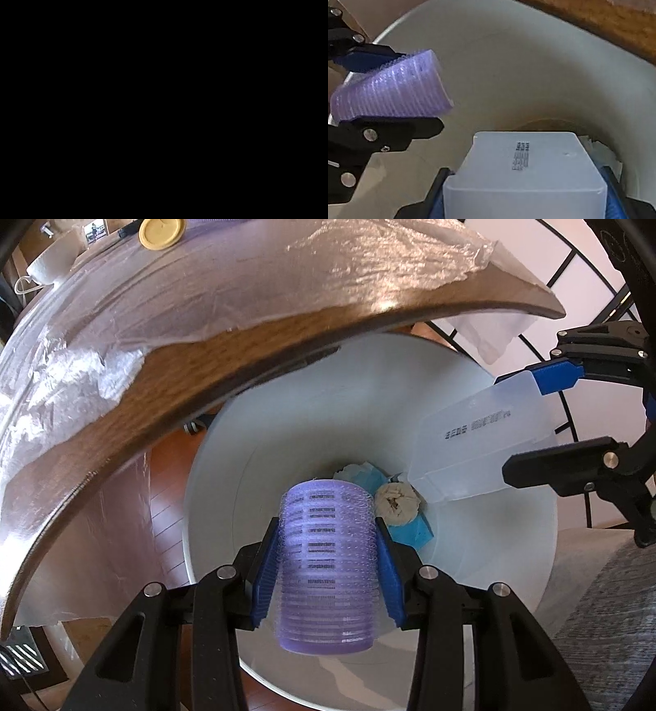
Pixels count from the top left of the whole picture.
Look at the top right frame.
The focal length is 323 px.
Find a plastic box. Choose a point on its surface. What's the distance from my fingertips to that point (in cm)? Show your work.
Where the fingertips would meet: at (532, 189), depth ≈ 12.9 cm
Plastic box: at (526, 196), depth ≈ 10.4 cm
Forward = object depth − fingertip depth = 10.4 − 12.9 = -2.5 cm
Right of the fingertips ≈ -0.2 cm
Down from the fingertips ≈ -0.4 cm
Total distance = √(forward² + right² + down²) = √((-2.5)² + (-0.2)² + (-0.4)²) = 2.5 cm
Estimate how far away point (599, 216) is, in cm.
10.2
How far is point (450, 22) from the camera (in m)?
0.246
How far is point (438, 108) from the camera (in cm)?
15.9
